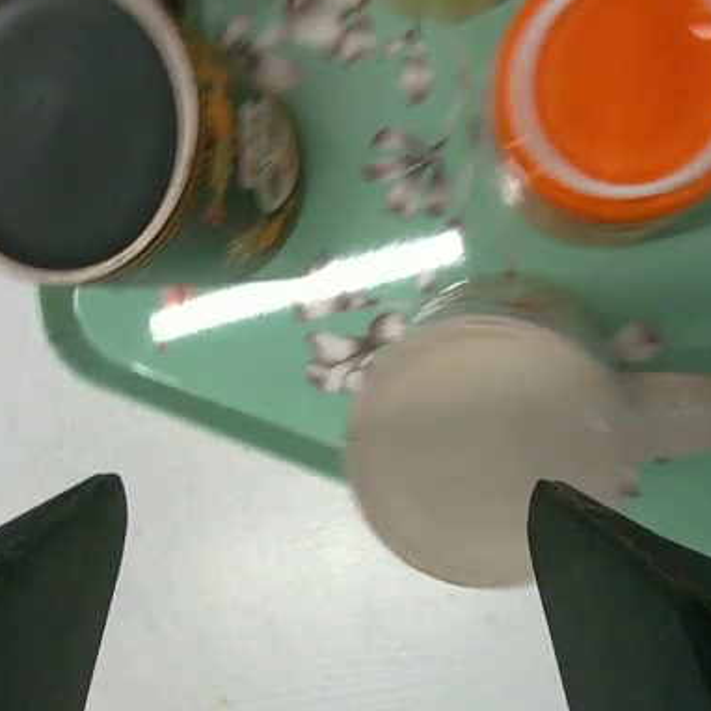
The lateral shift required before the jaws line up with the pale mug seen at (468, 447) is 3.6 cm to the right.
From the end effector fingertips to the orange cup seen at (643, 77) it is 16.3 cm.
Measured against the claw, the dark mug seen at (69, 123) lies left.
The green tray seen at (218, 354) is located 21.7 cm from the end effector's fingertips.
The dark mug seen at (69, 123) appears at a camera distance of 23.8 cm.
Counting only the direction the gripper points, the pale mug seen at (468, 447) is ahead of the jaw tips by 3.3 cm.
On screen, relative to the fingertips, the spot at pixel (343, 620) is lower.
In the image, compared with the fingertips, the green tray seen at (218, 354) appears higher.
